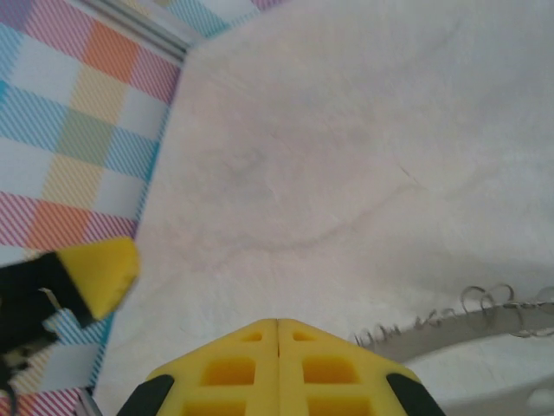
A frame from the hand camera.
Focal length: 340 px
depth from camera for the spot at pixel <332, 324>
Answer:
31.0 centimeters
Please give distance of the spot at pixel <357, 276> from the spot at pixel <116, 187>.
Answer:
55.4 centimeters
How far is the spot at pixel <357, 276> from me, looking through this camera?
Answer:
30.5 centimeters
Is the spot at pixel <98, 252> or is the spot at pixel <402, 373> the farther one from the camera?
Answer:
the spot at pixel <98, 252>
